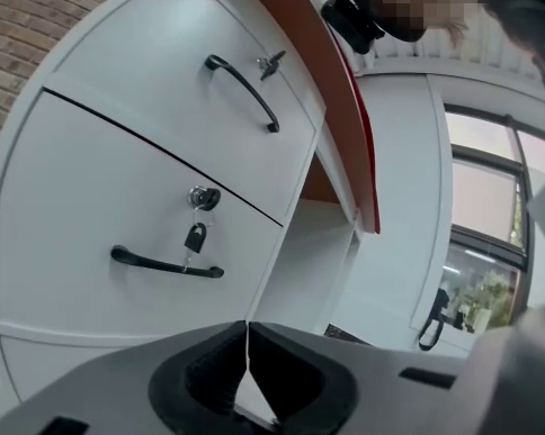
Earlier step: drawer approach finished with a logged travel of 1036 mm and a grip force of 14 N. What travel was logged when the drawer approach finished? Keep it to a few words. 1036 mm
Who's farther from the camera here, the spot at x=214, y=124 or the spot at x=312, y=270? the spot at x=312, y=270
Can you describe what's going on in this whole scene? A wide-angle camera looks past black gripper jaws toward white drawers with black handles, one of which has a key in its lock and a small dark padlock-shaped tag hanging from it. A reddish-brown panel with a red edge sticks out beside an open white compartment. There is a brick-patterned surface in the top left corner and a window with dark frames on the right.
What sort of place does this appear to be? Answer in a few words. Indoors, beside white drawers
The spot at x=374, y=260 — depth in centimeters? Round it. 110 centimeters
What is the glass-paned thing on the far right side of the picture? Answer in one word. Window
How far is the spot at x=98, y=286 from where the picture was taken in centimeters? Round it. 8 centimeters
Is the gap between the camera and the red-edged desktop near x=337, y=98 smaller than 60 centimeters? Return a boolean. true
